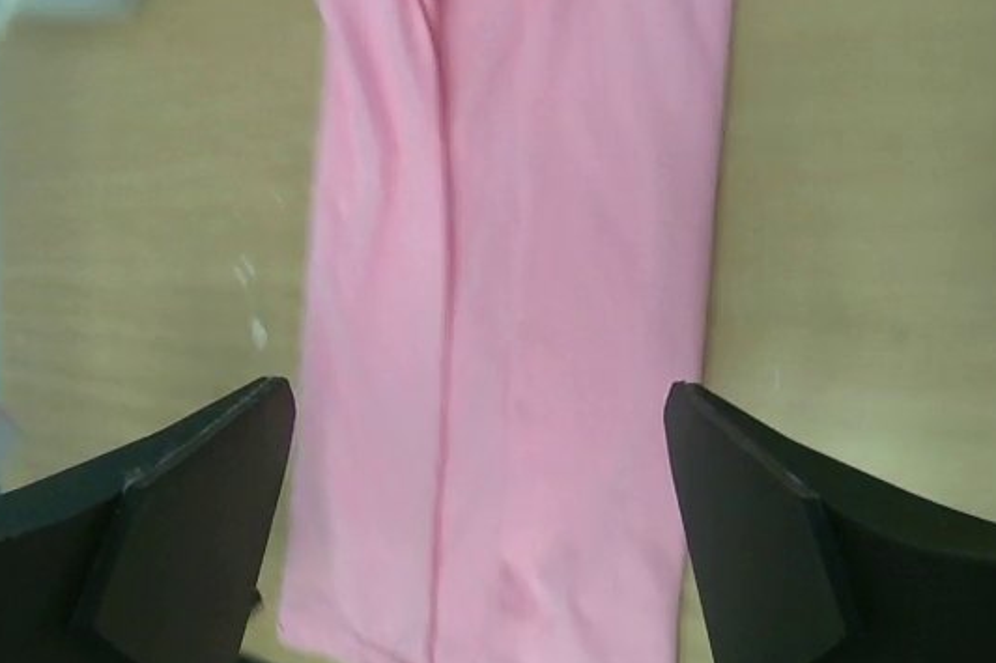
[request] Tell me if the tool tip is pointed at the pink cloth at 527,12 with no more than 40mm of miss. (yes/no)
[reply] No
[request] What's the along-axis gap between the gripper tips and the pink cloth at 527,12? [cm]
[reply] 25.1
